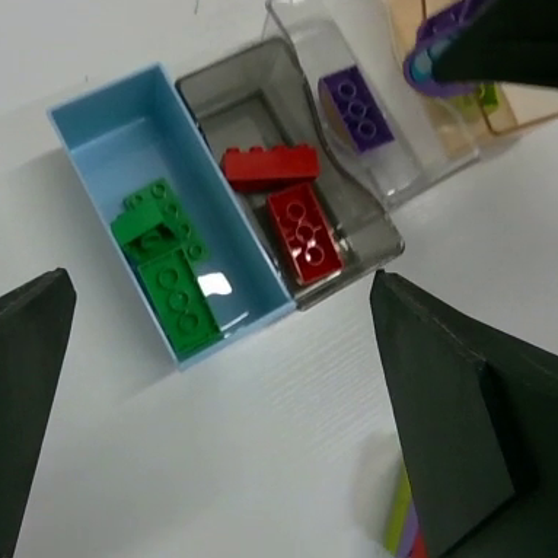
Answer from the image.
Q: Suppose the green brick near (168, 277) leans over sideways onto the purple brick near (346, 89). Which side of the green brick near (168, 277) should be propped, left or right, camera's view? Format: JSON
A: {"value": "right"}
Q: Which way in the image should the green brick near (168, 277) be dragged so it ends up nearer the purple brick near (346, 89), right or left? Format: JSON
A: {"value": "right"}
